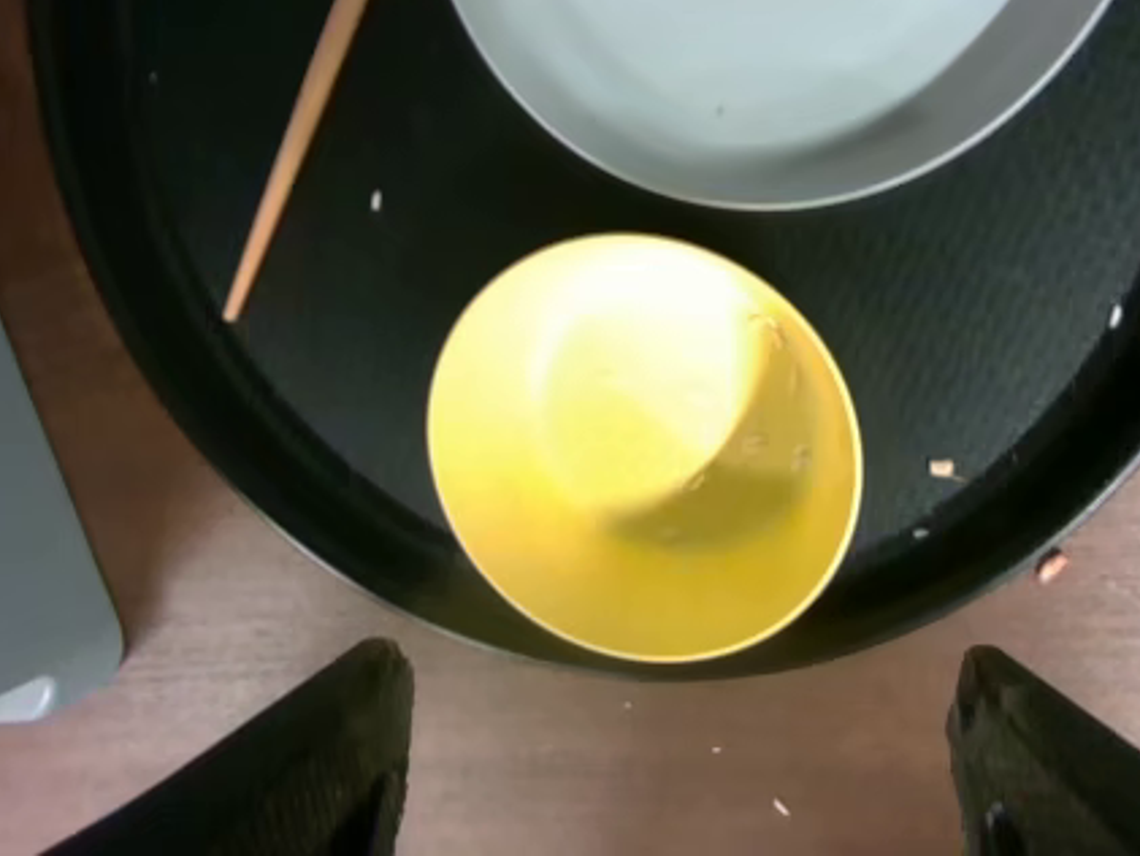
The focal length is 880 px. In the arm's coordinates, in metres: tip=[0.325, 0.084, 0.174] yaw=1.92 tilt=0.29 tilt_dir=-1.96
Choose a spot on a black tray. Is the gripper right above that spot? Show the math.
Black tray: pixel (957, 277)
Going straight down, the gripper lands at: (802, 362)
Error right in the picture ≈ 0.041 m
Error up in the picture ≈ 0.023 m
Picture right, in the arm's axes = (cos(yaw), sin(yaw)) = (cos(1.92), sin(1.92)) = (-0.342, 0.940)
Picture up, in the arm's axes = (-sin(yaw), cos(yaw)) = (-0.940, -0.342)
Move = error right * picture right + error up * picture up = 0.041 * (-0.342, 0.940) + 0.023 * (-0.940, -0.342) = (-0.036, 0.031) m
New position = tip + move = (0.325, 0.084) + (-0.036, 0.031) = (0.289, 0.115) m
Distance to move = sqrt((-0.036)^2 + 0.031^2) = 0.048 m
Lined up (within 0.02 m)? 0.048 >= 0.02, so no
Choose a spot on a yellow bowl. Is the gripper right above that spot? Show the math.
Yellow bowl: pixel (648, 451)
Going straight down, the gripper lands at: (802, 362)
Error right in the picture ≈ -0.049 m
Error up in the picture ≈ -0.036 m
Picture right, in the arm's axes = (cos(yaw), sin(yaw)) = (cos(1.92), sin(1.92)) = (-0.342, 0.940)
Picture up, in the arm's axes = (-sin(yaw), cos(yaw)) = (-0.940, -0.342)
Move = error right * picture right + error up * picture up = -0.049 * (-0.342, 0.940) + (-0.036) * (-0.940, -0.342) = (0.051, -0.034) m
New position = tip + move = (0.325, 0.084) + (0.051, -0.034) = (0.376, 0.050) m
Distance to move = sqrt(0.051^2 + (-0.034)^2) = 0.061 m
Lined up (within 0.02 m)? 0.061 >= 0.02, so no
